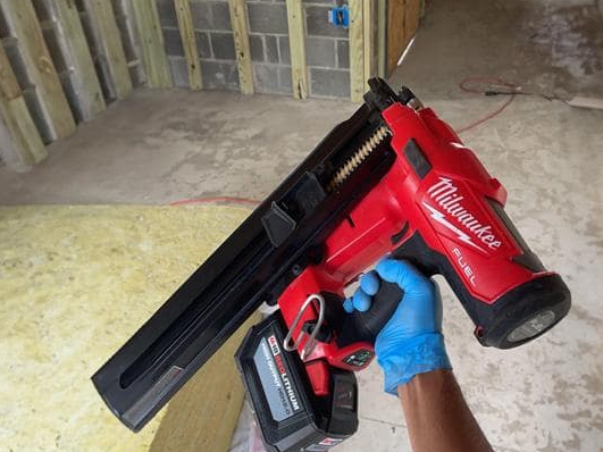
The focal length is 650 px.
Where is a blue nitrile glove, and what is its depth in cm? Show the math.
Pixel: (405, 324)
Edge pixels: (390, 259), (418, 374)
Apparent size = sqrt((418 - 390)^2 + (374 - 259)^2) = 118 px
True size: about 11.2 cm
Depth = focal length * true size / apparent size = 650 * 11.2 / 118 = 61.7 cm
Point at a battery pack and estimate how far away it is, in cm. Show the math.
Pixel: (293, 396)
Edge pixels: (246, 334), (332, 446)
Apparent size = sqrt((332 - 246)^2 + (446 - 334)^2) = 141 px
True size: about 13.9 cm
Depth = focal length * true size / apparent size = 650 * 13.9 / 141 = 64.1 cm
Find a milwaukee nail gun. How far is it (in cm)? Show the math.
Pixel: (321, 259)
Edge pixels: (114, 412), (499, 184)
Apparent size = sqrt((499 - 114)^2 + (412 - 184)^2) = 447 px
True size: about 42.2 cm
Depth = focal length * true size / apparent size = 650 * 42.2 / 447 = 61.4 cm
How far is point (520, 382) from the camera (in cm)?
95.0
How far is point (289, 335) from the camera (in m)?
0.63
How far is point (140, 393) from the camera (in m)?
0.59
